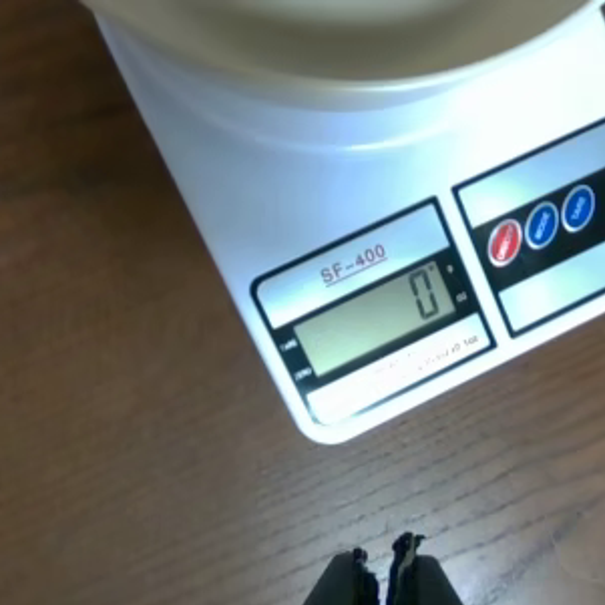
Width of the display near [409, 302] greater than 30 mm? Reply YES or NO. NO
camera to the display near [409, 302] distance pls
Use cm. 21.8 cm
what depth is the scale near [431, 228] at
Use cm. 21.5 cm
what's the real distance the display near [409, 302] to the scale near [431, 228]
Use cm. 2.5 cm
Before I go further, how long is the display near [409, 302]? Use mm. 51 mm
